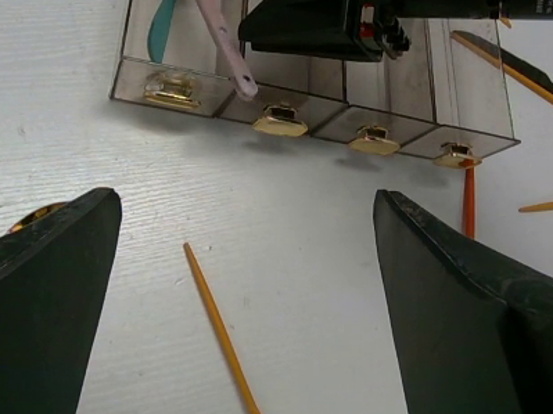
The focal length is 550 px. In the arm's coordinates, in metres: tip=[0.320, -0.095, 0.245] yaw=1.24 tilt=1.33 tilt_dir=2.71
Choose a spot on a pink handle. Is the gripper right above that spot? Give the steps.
Pink handle: pixel (208, 4)
Going straight down, the gripper lands at: (117, 303)
Error right in the picture: about 0.031 m
Error up in the picture: about 0.197 m
Picture right, in the arm's axes = (cos(yaw), sin(yaw)) = (cos(1.24), sin(1.24)) = (0.325, 0.946)
Picture up, in the arm's axes = (-sin(yaw), cos(yaw)) = (-0.946, 0.325)
Move = error right * picture right + error up * picture up = 0.031 * (0.325, 0.946) + 0.197 * (-0.946, 0.325) = (-0.176, 0.093) m
Target = tip + move = (0.320, -0.095) + (-0.176, 0.093) = (0.144, -0.002) m
Length of the move = sqrt((-0.176)^2 + 0.093^2) = 0.199 m
Lined up (within 0.02 m)? 0.199 >= 0.02, so no
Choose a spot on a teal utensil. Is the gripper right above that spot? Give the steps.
Teal utensil: pixel (158, 32)
Going straight down, the gripper lands at: (117, 303)
Error right in the picture: about 0.006 m
Error up in the picture: about 0.201 m
Picture right, in the arm's axes = (cos(yaw), sin(yaw)) = (cos(1.24), sin(1.24)) = (0.325, 0.946)
Picture up, in the arm's axes = (-sin(yaw), cos(yaw)) = (-0.946, 0.325)
Move = error right * picture right + error up * picture up = 0.006 * (0.325, 0.946) + 0.201 * (-0.946, 0.325) = (-0.188, 0.071) m
Target = tip + move = (0.320, -0.095) + (-0.188, 0.071) = (0.132, -0.024) m
Length of the move = sqrt((-0.188)^2 + 0.071^2) = 0.201 m
Lined up (within 0.02 m)? 0.201 >= 0.02, so no
